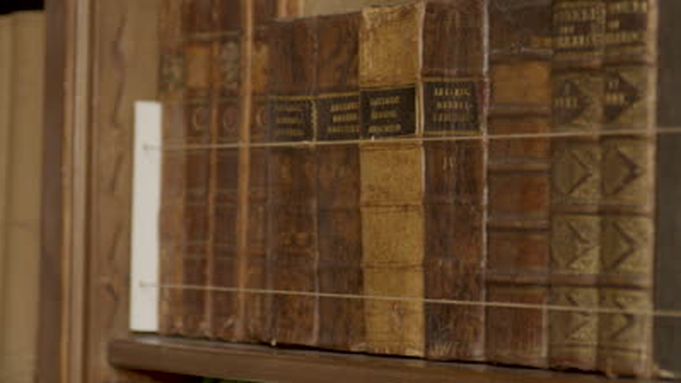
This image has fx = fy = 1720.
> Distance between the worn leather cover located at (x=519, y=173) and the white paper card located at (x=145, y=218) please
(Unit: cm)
27.5cm
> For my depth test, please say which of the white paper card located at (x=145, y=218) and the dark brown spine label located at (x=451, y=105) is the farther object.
the white paper card
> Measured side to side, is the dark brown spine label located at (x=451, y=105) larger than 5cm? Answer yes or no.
no
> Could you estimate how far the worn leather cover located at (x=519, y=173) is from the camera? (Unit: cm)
92.1cm
